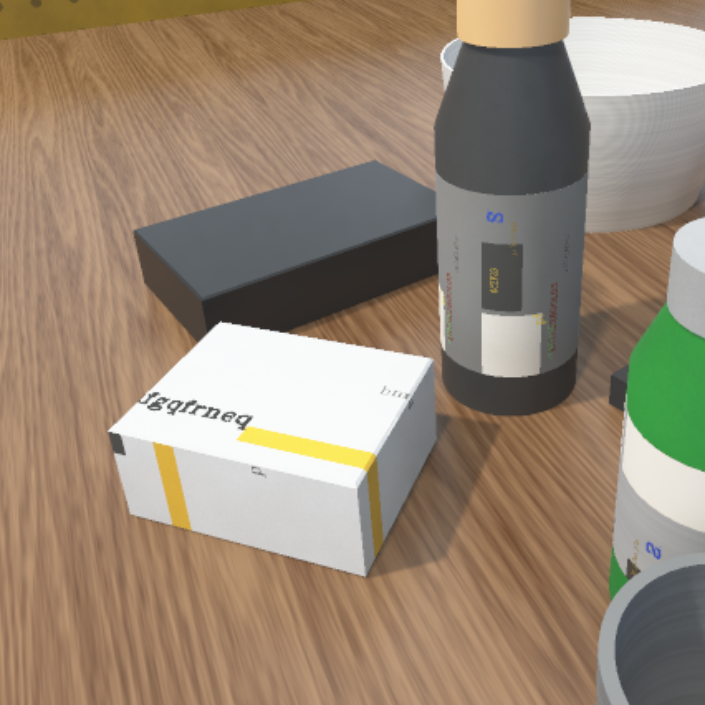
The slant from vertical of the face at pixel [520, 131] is 20°.
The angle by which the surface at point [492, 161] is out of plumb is 0°.
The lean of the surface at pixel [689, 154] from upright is 10°.
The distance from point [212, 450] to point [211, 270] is 0.106 metres.
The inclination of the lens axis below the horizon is 34°.
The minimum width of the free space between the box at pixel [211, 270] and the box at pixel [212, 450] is 0.025 metres.
